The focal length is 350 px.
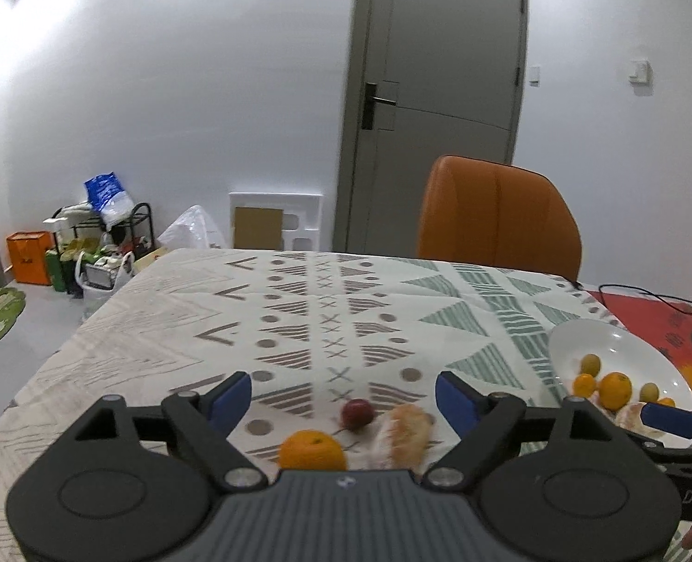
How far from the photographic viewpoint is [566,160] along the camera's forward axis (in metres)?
1.161

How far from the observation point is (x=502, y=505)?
0.153 ft

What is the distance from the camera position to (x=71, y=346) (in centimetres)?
26.7

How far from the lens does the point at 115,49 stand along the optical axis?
1218 millimetres

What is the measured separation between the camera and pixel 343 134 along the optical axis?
1.547 m

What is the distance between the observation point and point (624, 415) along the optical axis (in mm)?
217

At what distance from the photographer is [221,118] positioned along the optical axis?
147.7 centimetres

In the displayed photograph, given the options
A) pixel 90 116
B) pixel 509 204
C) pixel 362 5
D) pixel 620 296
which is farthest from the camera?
pixel 90 116

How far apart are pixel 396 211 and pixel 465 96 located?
0.710 m

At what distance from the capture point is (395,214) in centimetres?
172.5

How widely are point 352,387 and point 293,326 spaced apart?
10.5 cm

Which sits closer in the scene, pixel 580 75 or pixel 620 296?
pixel 620 296

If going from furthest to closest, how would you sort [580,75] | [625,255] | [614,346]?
[580,75]
[625,255]
[614,346]

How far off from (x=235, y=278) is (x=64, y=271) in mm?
1865

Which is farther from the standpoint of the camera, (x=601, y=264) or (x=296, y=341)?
(x=601, y=264)

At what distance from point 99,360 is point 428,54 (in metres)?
1.738

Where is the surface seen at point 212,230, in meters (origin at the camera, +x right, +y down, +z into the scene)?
(-0.642, -0.249, 1.570)

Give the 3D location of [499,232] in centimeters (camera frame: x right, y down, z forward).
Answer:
(38.3, -12.4, 79.9)

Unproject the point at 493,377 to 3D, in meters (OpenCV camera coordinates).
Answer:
(0.139, 0.090, 0.295)

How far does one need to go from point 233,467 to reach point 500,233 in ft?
2.822

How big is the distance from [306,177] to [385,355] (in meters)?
1.468

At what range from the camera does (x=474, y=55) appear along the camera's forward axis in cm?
136.8

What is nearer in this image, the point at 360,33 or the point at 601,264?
the point at 601,264
